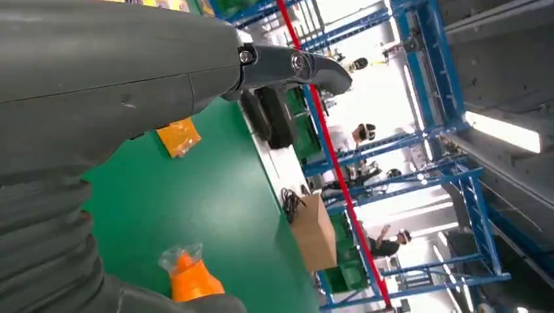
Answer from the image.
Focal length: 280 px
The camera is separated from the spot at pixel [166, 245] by 17 in.
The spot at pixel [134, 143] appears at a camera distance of 17 in.
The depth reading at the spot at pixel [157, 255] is 16 in.
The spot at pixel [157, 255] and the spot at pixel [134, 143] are 7 in apart.
